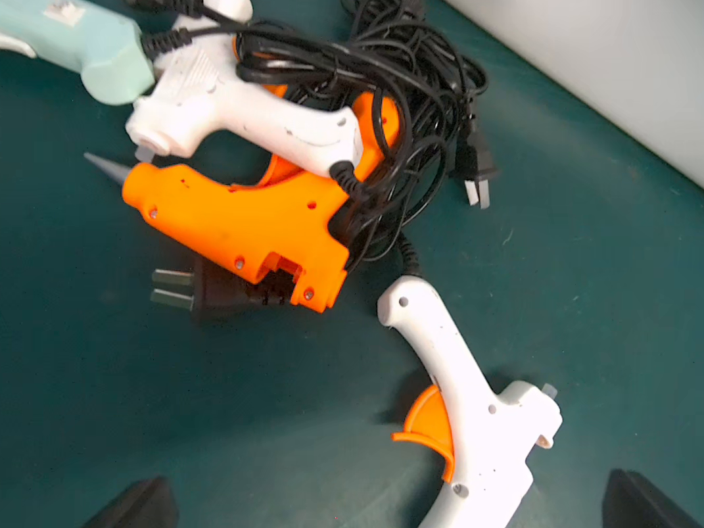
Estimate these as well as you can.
Query: In the wrist camera, up or down from the end effector centerline, how far is the plug seen at [473, 170]? In cm, please. Round it.
Result: 1 cm up
Query: To aim at the orange gun seen at [258, 227], where should the TCP go, across and up or down? In cm, please. Round it.
Result: 6 cm left, then 1 cm up
Query: Tell me the sideways distance I'd have to cover to line up with the white glue gun seen at [482, 427]. In cm, please. Round it.
Result: 4 cm right
Query: The plug seen at [473, 170], left or right of the fingertips, and how much? In cm, please. Round it.
Result: 4 cm right
